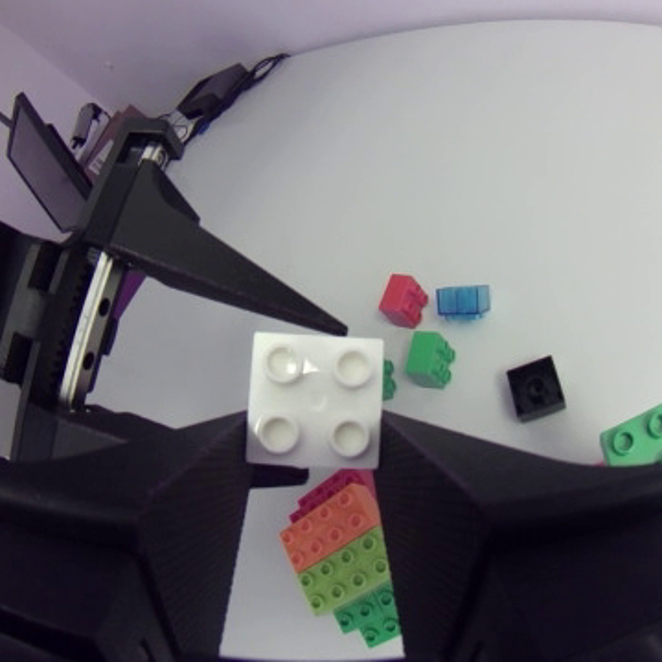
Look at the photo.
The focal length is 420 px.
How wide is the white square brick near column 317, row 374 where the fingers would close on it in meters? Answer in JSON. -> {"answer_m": 0.03}
